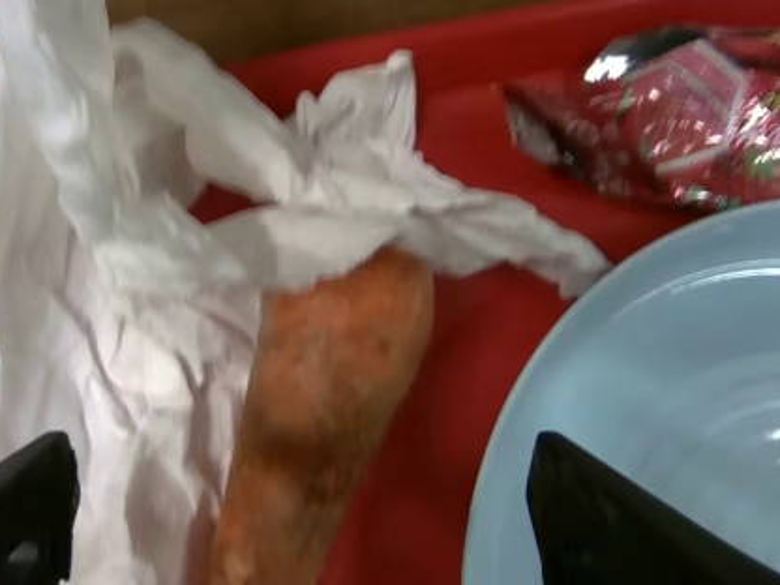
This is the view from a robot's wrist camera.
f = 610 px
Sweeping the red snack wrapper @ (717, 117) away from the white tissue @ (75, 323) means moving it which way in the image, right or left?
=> Right
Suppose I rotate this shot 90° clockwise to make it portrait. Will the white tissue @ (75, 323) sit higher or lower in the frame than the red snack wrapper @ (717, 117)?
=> Higher
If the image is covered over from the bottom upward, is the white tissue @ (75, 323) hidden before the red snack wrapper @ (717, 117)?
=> Yes
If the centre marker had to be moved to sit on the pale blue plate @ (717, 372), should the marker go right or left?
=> Right
